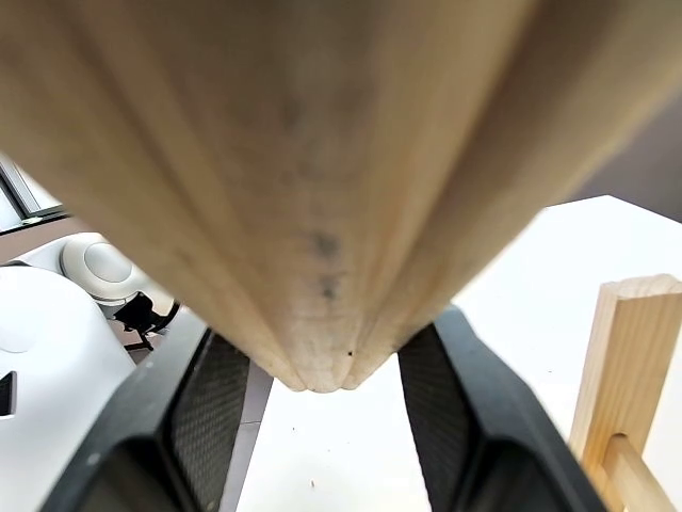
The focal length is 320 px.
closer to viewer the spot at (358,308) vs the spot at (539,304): The spot at (358,308).
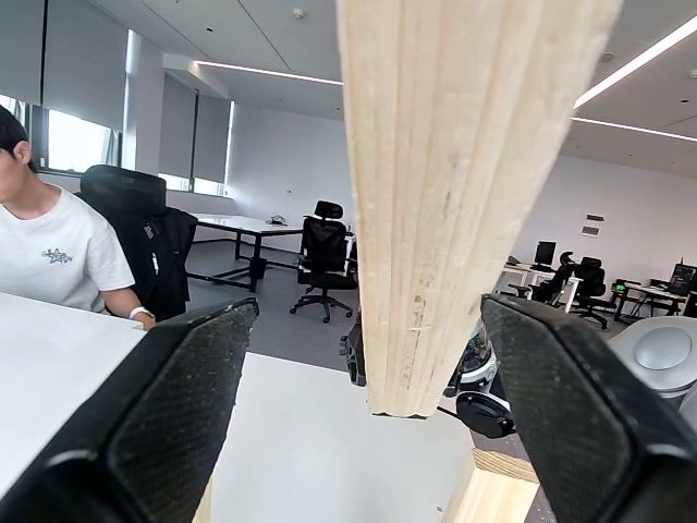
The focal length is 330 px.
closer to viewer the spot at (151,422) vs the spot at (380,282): The spot at (151,422).
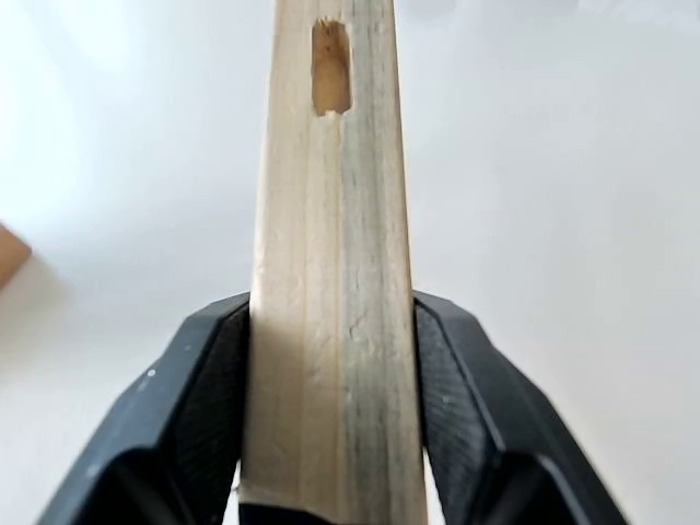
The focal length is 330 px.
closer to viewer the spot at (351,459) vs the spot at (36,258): The spot at (351,459).
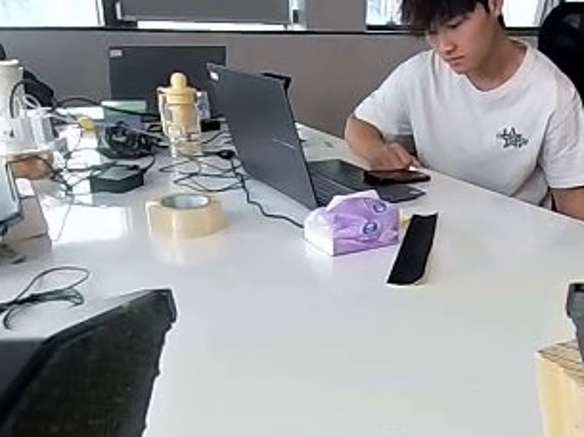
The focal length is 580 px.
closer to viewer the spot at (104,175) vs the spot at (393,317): The spot at (393,317).
